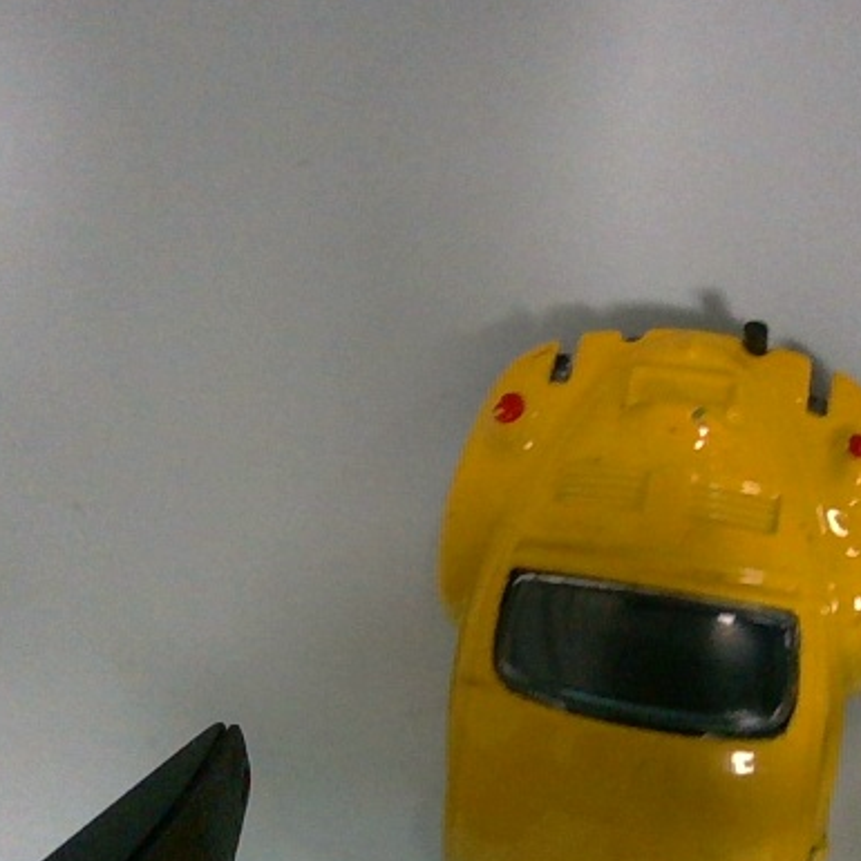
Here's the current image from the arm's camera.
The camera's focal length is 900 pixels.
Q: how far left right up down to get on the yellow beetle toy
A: Right: 4 mm, up: 19 mm
